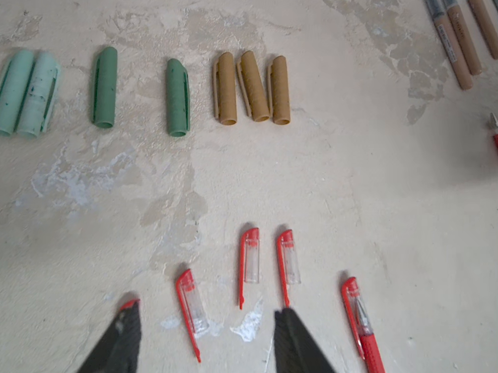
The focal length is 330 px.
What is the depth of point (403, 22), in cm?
37.1
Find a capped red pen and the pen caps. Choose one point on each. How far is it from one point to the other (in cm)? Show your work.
Capped red pen: pixel (368, 354), depth ≈ 23.8 cm
Pen caps: pixel (103, 87), depth ≈ 24.2 cm
Offset across the image ≈ 26.1 cm
Depth offset = 24.2 - 23.8 = 0.4 cm
Total distance = √(offset across the image² + depth offset²) = √(26.1² + 0.4²) = 26.1 cm
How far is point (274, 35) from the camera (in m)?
0.32
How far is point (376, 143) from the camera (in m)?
0.31
